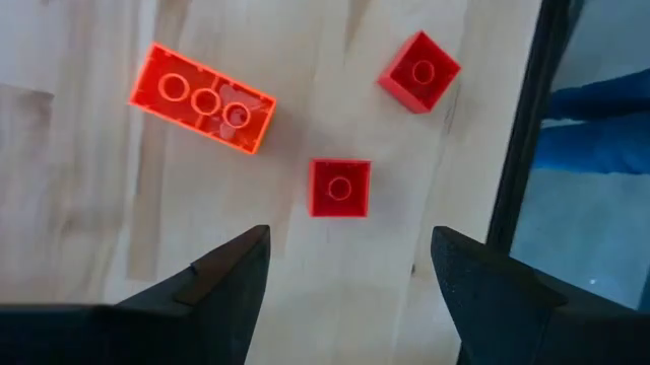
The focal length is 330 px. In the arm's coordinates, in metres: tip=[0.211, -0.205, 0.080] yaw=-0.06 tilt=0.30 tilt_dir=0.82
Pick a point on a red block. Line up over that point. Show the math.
Red block: at (339, 176)
Spot straight below the gripper: (319, 204)
Offset right in the image: about 0.012 m
Offset up in the image: about 0.015 m
Image right, in the arm's axes = (cos(yaw), sin(yaw)) = (cos(-0.06), sin(-0.06)) = (0.998, -0.060)
Image up, in the arm's axes = (-sin(yaw), cos(yaw)) = (0.060, 0.998)
Move = offset right * image right + offset up * image up = 0.012 * (0.998, -0.060) + 0.015 * (0.060, 0.998) = (0.013, 0.014) m
Goal = tip + move = (0.211, -0.205) + (0.013, 0.014) = (0.224, -0.191) m
Length of the move = sqrt(0.013^2 + 0.014^2) = 0.019 m
Lined up before moving (within 0.02 m)? 0.019 < 0.02, so yes
